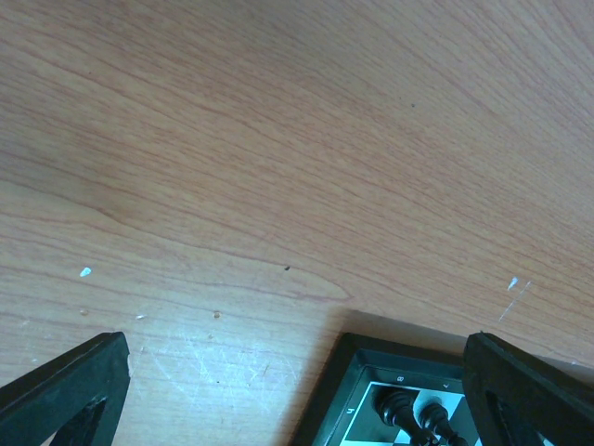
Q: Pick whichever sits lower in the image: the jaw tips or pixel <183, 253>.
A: The jaw tips.
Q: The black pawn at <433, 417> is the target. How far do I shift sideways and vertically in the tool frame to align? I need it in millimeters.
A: Right: 70 millimeters and down: 93 millimeters.
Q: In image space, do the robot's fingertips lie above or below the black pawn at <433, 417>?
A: Above.
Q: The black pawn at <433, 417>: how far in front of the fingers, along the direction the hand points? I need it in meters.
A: About 0.052 meters.
